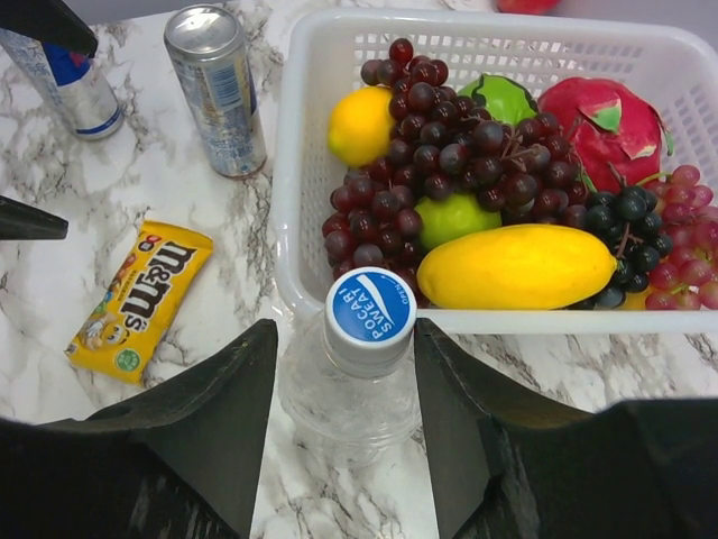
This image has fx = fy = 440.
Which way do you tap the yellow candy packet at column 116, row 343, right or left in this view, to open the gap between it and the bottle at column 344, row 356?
left
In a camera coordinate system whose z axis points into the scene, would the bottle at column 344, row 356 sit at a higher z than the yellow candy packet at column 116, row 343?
no
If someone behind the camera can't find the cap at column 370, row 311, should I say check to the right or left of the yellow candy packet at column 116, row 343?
right
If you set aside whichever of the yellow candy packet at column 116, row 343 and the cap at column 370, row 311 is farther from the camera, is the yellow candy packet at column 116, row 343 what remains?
no
